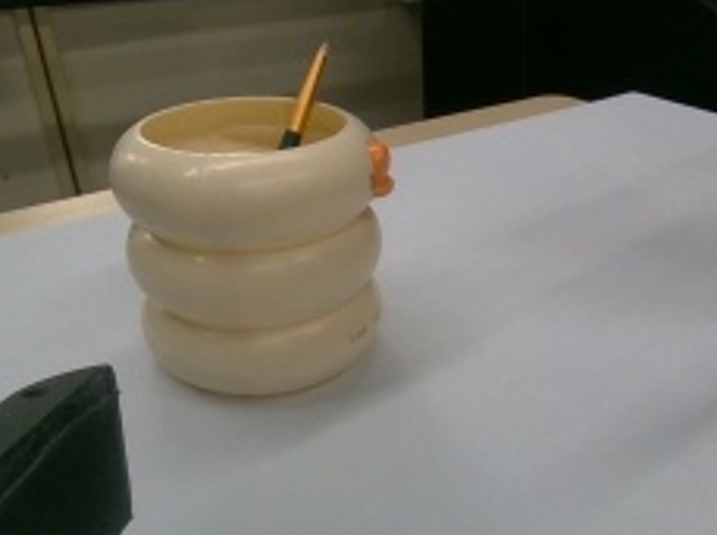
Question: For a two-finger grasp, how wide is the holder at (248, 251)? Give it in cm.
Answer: 9.8 cm

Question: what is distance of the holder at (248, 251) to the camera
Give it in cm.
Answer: 24.1 cm

